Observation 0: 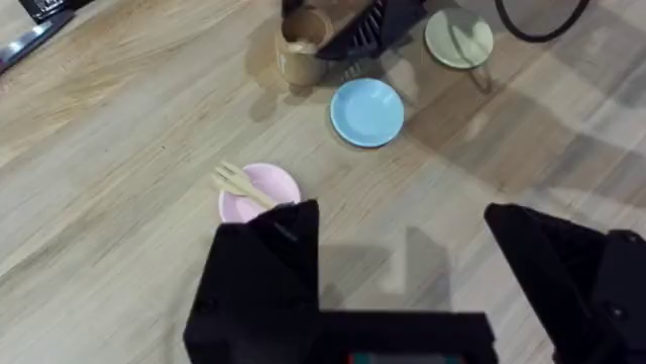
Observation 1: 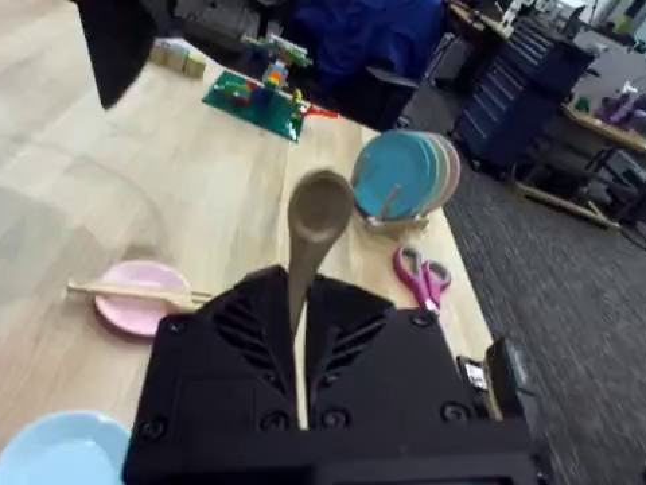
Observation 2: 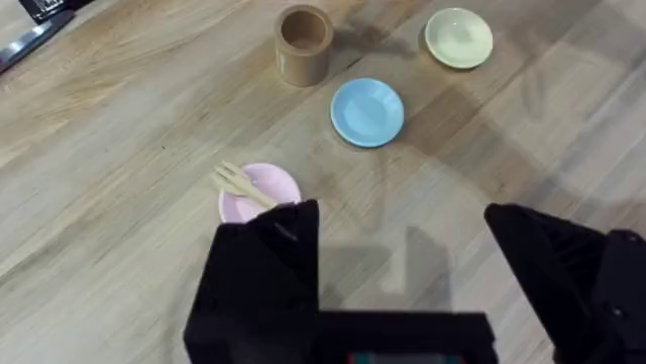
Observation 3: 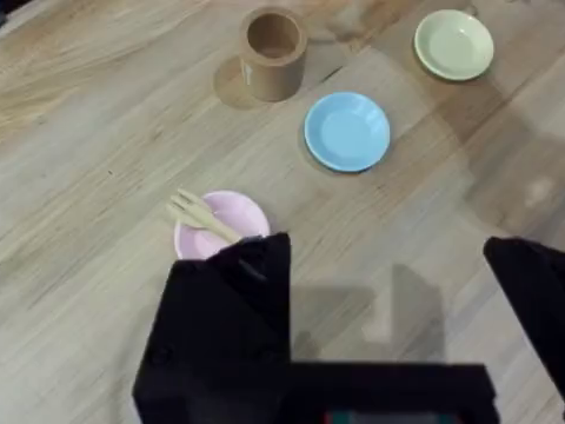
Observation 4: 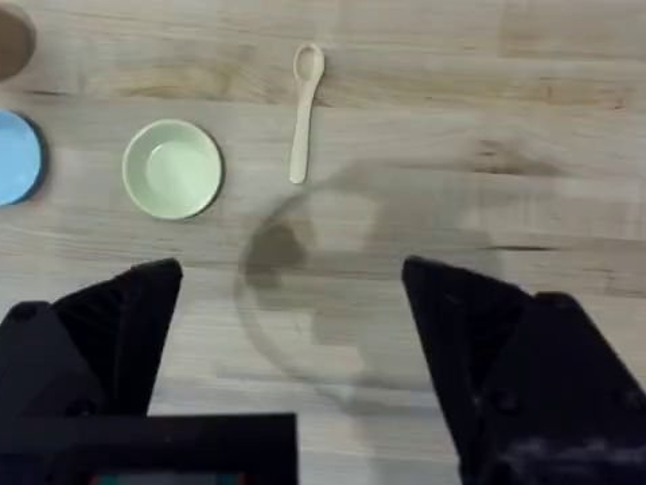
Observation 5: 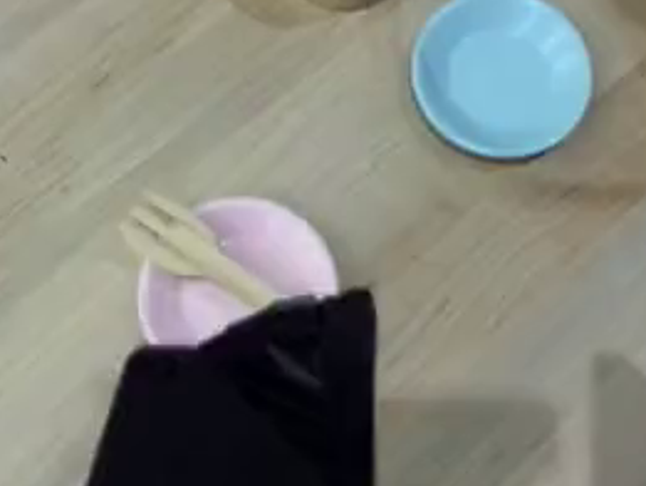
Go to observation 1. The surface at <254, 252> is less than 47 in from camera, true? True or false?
true
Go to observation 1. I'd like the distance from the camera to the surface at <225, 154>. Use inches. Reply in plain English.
That's 25.2 in.
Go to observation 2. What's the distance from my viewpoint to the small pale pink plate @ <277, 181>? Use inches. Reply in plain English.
I'd say 14.5 in.
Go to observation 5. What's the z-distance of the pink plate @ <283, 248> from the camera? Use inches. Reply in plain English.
14.6 in.
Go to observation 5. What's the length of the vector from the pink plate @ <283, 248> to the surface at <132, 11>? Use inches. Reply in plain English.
They're about 5.1 in apart.
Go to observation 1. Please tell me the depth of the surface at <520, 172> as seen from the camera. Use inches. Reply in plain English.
The depth is 155.5 in.
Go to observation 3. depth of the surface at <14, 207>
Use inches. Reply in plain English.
Approximately 14.5 in.
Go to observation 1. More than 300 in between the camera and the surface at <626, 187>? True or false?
false
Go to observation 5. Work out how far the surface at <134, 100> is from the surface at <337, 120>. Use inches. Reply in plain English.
Around 3.4 in, point to point.
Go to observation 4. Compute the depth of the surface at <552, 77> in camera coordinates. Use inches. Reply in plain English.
It's 15.5 in away.
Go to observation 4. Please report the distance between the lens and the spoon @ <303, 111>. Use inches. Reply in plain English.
Somewhere near 15.3 in.
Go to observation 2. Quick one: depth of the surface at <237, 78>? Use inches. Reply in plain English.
Somewhere near 15.8 in.
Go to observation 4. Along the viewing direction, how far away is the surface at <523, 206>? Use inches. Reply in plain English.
The surface at <523, 206> sits about 15.7 in away.
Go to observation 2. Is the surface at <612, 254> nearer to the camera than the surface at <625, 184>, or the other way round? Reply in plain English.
The surface at <612, 254> is closest.
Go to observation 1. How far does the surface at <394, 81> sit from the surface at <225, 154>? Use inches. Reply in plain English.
The distance is about 45.0 in.
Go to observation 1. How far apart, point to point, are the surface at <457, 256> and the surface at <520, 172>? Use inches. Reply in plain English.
Close to 140.7 in.
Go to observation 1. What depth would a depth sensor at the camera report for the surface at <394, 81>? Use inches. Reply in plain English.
Close to 64.5 in.
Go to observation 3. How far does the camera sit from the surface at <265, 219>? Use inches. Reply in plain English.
The depth is 14.4 in.
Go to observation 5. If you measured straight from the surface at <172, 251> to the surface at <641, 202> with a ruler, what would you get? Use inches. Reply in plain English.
Approximately 7.9 in.
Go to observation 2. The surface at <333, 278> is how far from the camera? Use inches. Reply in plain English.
I'd estimate 14.0 in.
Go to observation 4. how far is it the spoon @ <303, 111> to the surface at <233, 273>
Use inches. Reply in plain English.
About 5.6 in apart.
